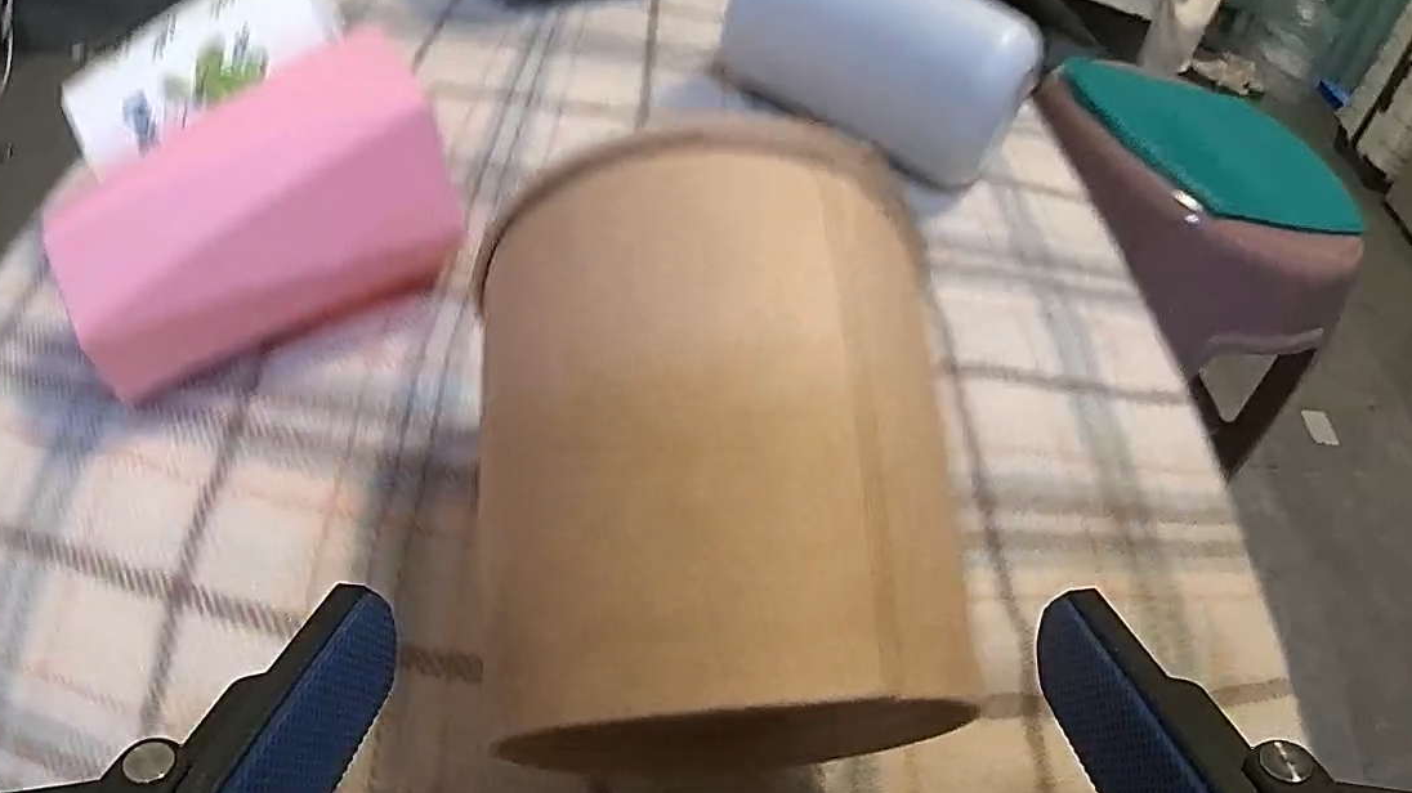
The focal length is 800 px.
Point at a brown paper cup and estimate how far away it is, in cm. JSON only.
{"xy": [714, 443], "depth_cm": 9.7}
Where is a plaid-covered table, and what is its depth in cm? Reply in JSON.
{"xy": [102, 520], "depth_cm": 14.0}
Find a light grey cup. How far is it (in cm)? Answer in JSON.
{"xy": [875, 57], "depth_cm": 25.1}
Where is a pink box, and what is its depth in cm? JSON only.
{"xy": [257, 224], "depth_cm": 14.8}
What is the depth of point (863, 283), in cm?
11.6
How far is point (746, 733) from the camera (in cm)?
9.3
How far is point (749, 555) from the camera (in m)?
0.091
